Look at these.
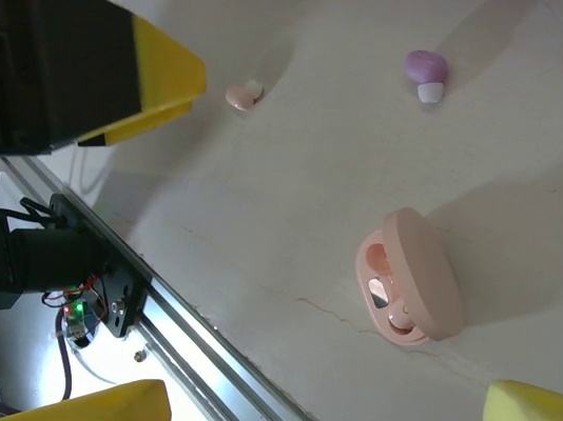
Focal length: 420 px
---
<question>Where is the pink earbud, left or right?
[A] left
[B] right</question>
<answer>[B]</answer>
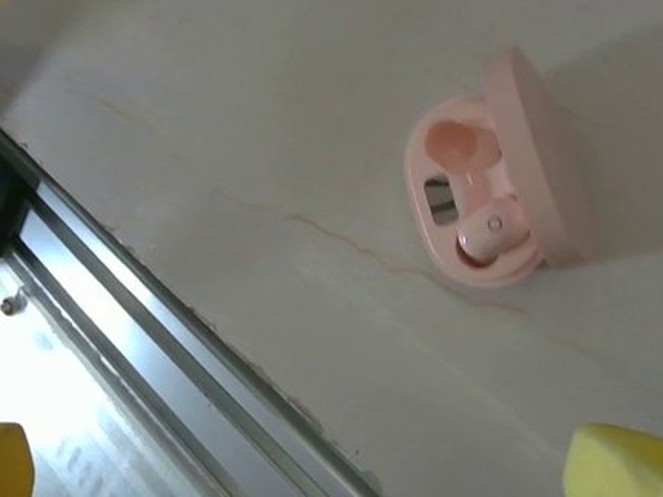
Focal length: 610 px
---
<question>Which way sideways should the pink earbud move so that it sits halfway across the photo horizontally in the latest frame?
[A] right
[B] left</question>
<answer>[B]</answer>
